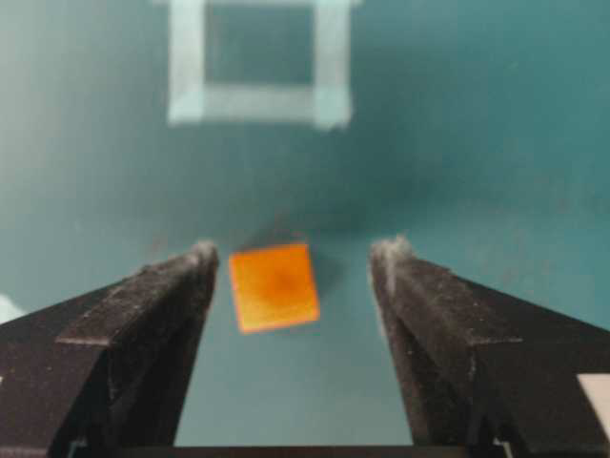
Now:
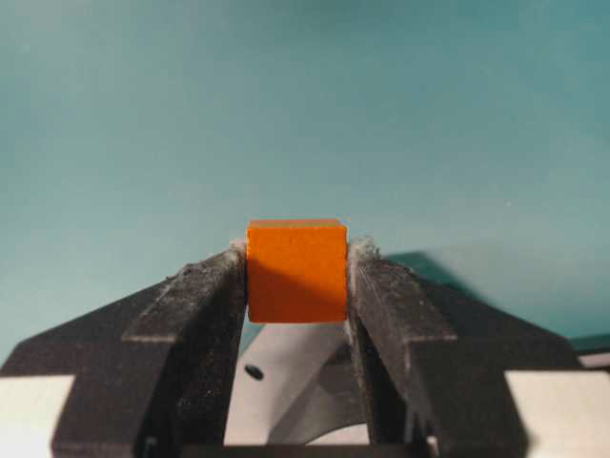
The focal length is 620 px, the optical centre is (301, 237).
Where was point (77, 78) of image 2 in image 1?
out of view
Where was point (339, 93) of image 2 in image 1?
out of view
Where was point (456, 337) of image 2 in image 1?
on the gripper
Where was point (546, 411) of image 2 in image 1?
on the gripper
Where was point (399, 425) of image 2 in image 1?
on the gripper
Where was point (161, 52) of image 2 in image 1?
out of view
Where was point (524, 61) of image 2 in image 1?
out of view
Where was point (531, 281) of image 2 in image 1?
out of view
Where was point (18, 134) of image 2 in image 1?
out of view
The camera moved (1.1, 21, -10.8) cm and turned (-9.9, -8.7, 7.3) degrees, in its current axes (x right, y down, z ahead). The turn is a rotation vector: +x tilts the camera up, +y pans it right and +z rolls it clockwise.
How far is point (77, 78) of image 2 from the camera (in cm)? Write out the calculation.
Match in image 1: out of view, so can't triangulate
Depth by eye ≈ 36.2 cm
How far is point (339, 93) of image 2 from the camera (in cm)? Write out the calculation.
Match in image 1: out of view, so can't triangulate
Depth by eye ≈ 35.0 cm
